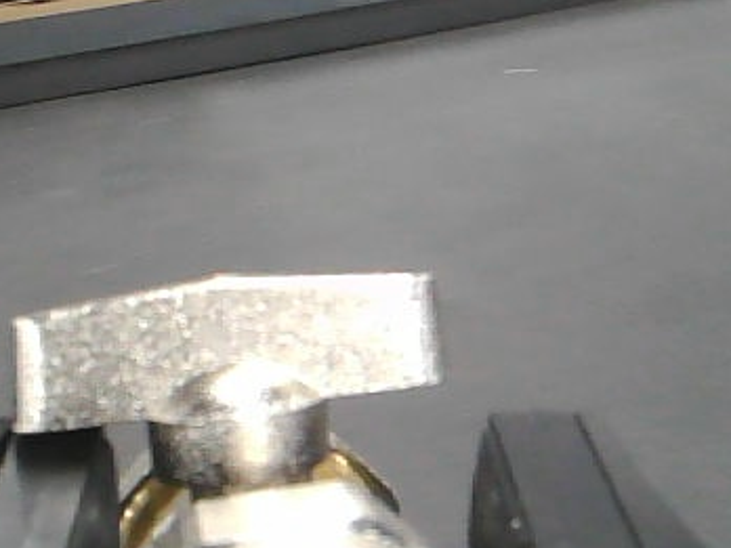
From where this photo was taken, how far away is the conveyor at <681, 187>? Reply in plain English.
The camera is separated from the conveyor at <681, 187> by 734 millimeters.

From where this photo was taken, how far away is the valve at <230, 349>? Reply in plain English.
The camera is separated from the valve at <230, 349> by 114 millimeters.

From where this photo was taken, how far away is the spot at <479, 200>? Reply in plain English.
The camera is separated from the spot at <479, 200> by 728 millimeters.

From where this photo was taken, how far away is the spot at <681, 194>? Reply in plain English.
The camera is separated from the spot at <681, 194> by 728 millimeters.

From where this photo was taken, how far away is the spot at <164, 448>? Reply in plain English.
The camera is separated from the spot at <164, 448> by 109 millimeters.

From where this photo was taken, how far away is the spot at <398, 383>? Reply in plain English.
The camera is separated from the spot at <398, 383> by 123 millimeters.

